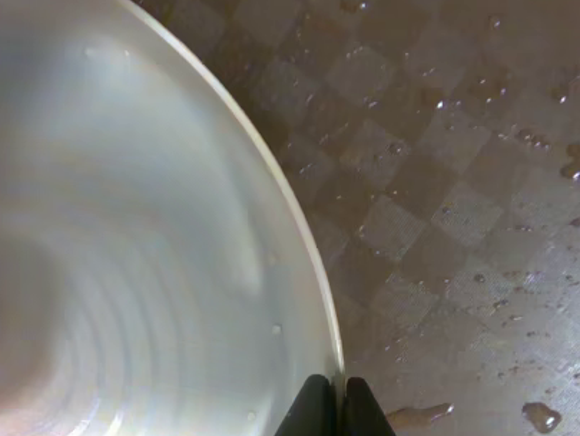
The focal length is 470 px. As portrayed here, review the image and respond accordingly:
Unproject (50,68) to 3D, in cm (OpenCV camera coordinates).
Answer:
(-5.6, -3.5, 11.5)

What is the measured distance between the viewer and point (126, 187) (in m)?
0.12

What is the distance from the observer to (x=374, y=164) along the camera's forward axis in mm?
107

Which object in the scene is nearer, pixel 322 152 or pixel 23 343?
pixel 322 152

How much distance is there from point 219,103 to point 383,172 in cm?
4.1

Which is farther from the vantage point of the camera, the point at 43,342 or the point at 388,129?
the point at 43,342

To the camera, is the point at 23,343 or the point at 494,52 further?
the point at 23,343

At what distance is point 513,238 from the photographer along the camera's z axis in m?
0.10

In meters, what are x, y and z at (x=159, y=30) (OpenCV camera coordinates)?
(-0.030, -0.043, 0.112)

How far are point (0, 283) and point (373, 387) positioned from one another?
10.1cm

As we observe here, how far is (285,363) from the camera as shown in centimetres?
11.2

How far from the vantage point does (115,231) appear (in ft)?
0.39

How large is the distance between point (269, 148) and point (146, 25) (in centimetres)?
4.0

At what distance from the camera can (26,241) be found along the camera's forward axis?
126mm

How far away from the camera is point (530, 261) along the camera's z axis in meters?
0.10

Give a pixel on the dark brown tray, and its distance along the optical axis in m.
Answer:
(527, 188), 0.101 m

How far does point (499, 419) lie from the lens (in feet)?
0.36
